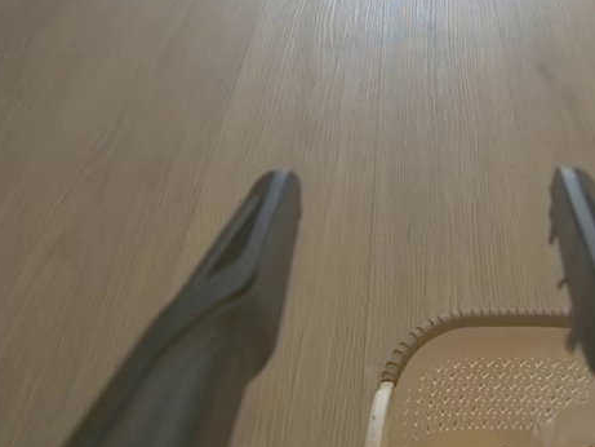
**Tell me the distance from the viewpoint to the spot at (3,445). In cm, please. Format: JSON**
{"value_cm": 58}

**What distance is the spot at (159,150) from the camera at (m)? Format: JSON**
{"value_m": 0.78}

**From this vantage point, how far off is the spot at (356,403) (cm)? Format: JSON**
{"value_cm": 58}

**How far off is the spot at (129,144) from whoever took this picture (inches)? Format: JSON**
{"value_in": 31}

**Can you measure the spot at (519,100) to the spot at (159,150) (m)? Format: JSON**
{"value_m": 0.47}

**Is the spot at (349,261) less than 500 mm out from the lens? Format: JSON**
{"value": false}

